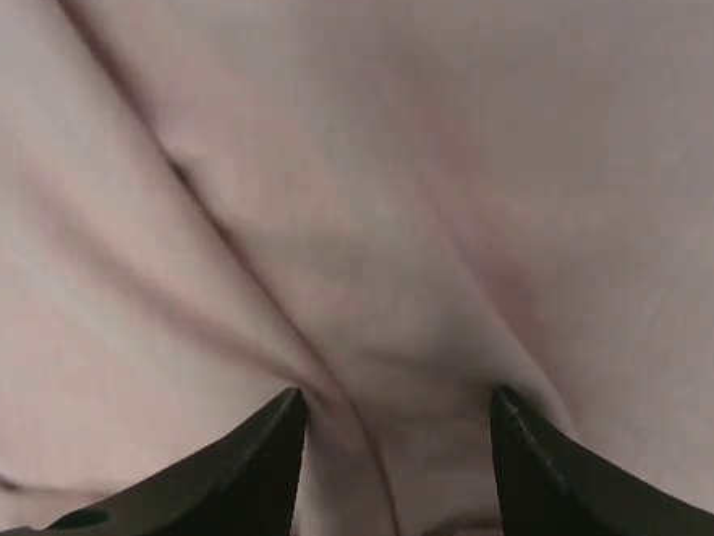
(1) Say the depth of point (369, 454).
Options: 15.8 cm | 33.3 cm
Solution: 15.8 cm
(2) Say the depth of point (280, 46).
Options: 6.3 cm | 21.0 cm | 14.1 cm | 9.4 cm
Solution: 14.1 cm
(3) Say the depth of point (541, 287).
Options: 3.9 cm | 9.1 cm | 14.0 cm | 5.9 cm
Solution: 14.0 cm
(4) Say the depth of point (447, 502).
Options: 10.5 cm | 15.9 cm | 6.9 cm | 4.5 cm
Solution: 15.9 cm
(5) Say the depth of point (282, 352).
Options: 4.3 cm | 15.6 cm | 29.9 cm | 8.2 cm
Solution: 15.6 cm
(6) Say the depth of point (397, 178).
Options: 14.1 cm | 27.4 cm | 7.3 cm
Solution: 14.1 cm
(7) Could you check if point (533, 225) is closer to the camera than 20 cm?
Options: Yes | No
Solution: Yes
